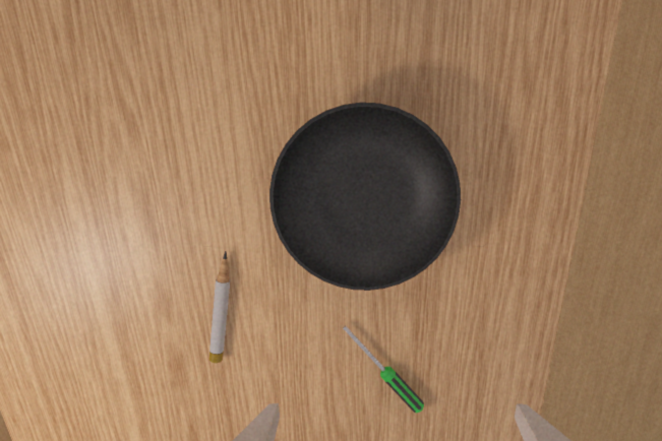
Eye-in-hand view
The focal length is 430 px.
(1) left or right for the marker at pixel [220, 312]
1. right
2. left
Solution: 2. left
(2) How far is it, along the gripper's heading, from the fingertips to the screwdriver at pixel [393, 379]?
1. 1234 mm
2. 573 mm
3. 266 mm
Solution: 3. 266 mm
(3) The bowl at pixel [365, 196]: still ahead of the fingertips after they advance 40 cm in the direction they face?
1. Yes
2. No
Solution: 2. No
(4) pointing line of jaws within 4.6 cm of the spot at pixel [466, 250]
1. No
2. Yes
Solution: 1. No
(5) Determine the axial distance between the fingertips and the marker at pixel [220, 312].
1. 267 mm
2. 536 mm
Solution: 1. 267 mm
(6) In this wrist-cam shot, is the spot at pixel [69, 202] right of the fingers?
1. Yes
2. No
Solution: 2. No
